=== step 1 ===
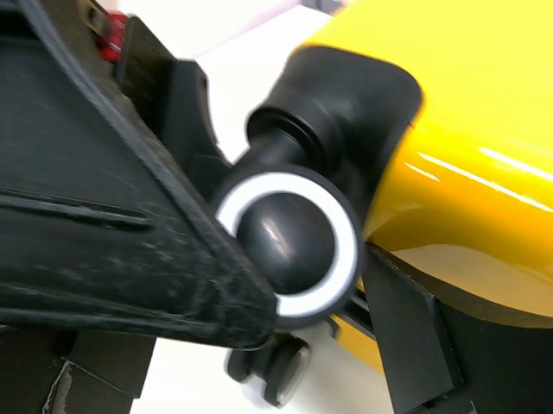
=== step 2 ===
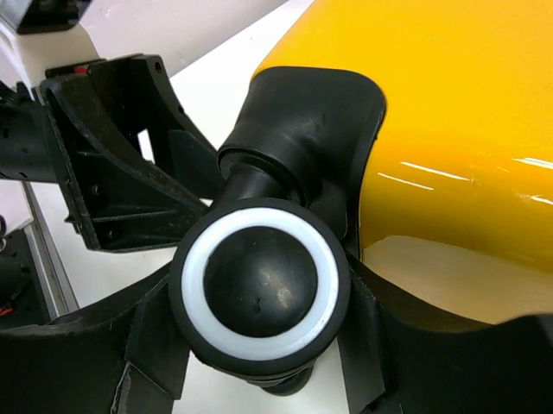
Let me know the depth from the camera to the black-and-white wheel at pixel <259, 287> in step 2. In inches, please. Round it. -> about 4 in
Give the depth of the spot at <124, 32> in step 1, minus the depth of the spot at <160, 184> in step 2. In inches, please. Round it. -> -2 in
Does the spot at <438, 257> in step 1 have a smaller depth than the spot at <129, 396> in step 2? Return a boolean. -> false
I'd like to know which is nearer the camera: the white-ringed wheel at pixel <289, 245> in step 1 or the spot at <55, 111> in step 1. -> the spot at <55, 111> in step 1
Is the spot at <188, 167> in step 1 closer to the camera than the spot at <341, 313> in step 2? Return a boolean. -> false
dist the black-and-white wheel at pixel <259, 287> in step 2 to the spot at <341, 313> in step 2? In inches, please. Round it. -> about 1 in
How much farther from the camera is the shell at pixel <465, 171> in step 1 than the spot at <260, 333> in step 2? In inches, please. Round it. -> 1 in
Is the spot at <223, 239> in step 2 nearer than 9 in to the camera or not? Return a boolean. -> true
